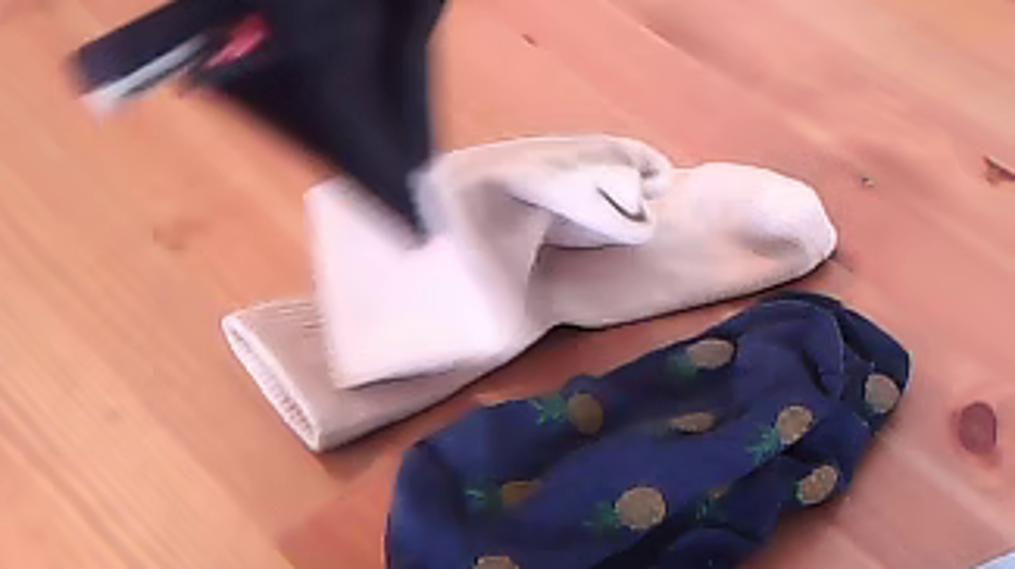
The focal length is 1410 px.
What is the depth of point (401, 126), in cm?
42.0
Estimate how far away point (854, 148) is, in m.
0.588
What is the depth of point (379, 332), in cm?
48.2
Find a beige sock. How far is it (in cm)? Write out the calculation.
Position in the image: (566, 229)
Endpoints: (235, 350), (736, 166)
Apparent size = sqrt((736 - 235)^2 + (350 - 166)^2) = 534 px
Real size: about 19.8 cm
Distance from the camera = focal length * real size / apparent size = 1410 * 19.8 / 534 = 52.3 cm
